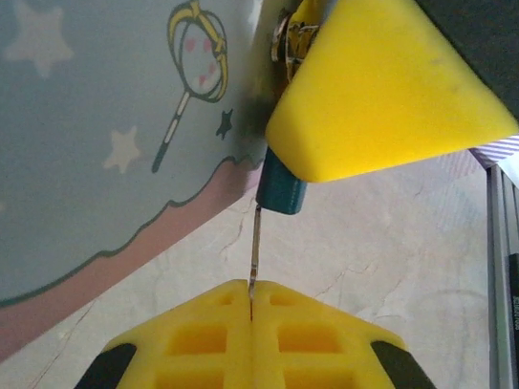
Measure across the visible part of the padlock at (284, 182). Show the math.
True size ≈ 1.0 cm
Endpoints: (260, 177), (306, 188)
Apparent size = sqrt((306 - 260)^2 + (188 - 177)^2) = 47 px
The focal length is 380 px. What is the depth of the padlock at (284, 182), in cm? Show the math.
Distance = focal length * true size / apparent size = 380 * 1.0 / 47 = 8.1 cm
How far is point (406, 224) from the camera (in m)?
0.34
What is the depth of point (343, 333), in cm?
6.6
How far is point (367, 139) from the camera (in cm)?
6.4
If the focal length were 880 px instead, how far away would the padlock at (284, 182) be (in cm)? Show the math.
Distance = focal length * true size / apparent size = 880 * 1.0 / 47 = 18.7 cm
